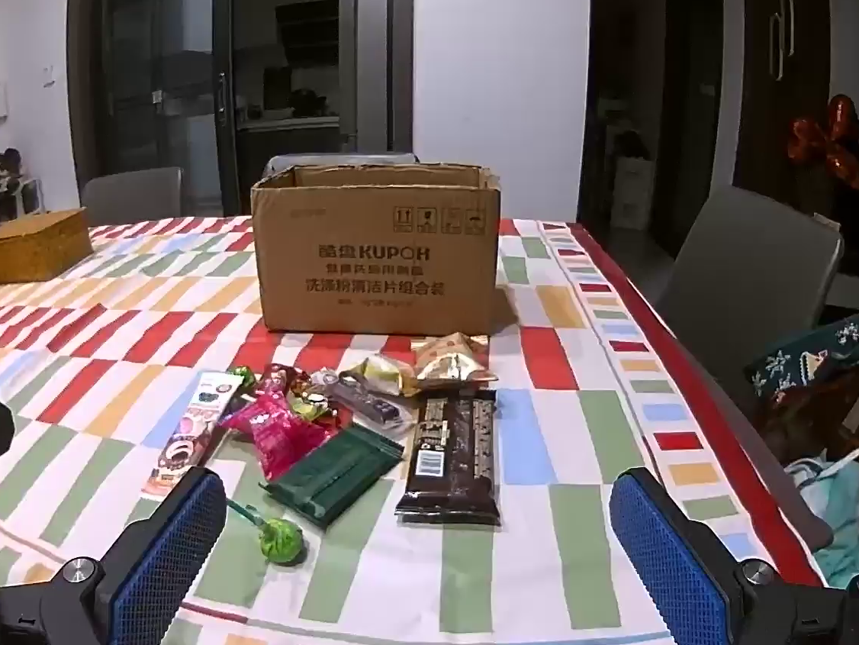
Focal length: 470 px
Input: To grasp the long brown bar at (453, 453), what opening width is needed in cm? No need to be exact. Number only.
Output: 6
Input: Between the green lollipop at (281, 539) and the dark green packet at (335, 472), which is at greater depth?
Output: dark green packet
Input: Estimate depth: the long brown bar at (453, 453). (Unit: cm) No need to be exact. Number only.
Output: 31
